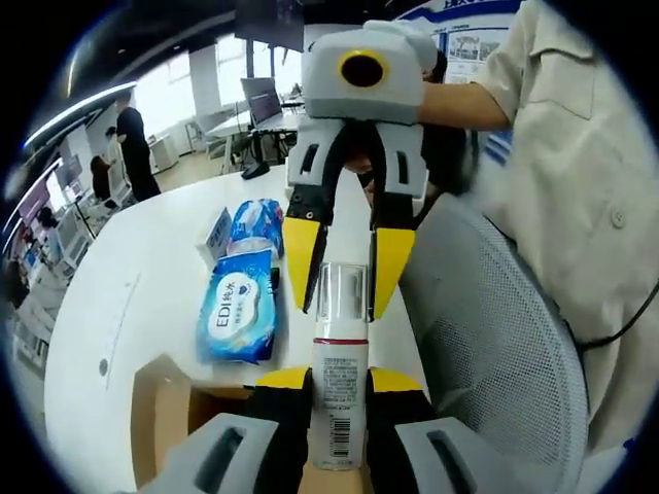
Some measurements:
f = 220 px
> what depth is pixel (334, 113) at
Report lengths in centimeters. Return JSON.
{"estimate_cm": 11.5}
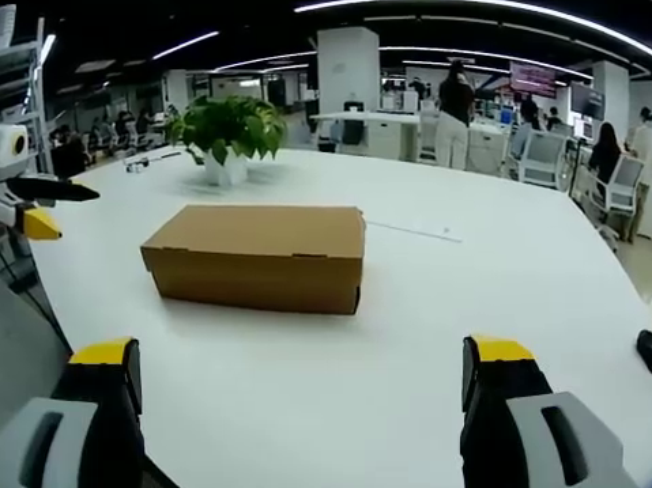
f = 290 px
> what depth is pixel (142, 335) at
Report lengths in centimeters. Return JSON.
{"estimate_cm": 31.2}
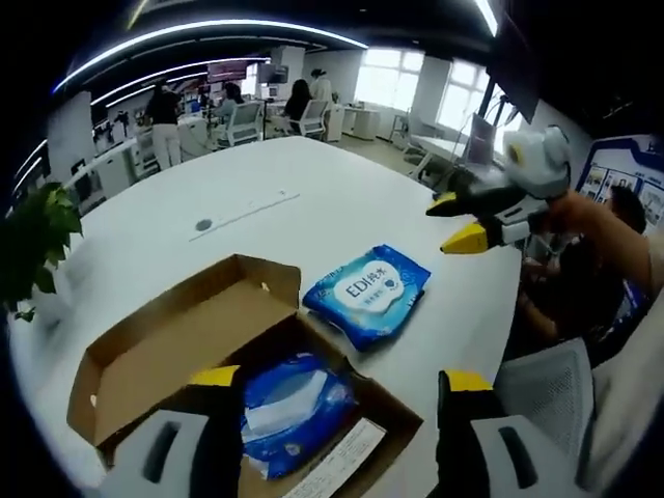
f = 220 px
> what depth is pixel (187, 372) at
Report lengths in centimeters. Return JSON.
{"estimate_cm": 13.9}
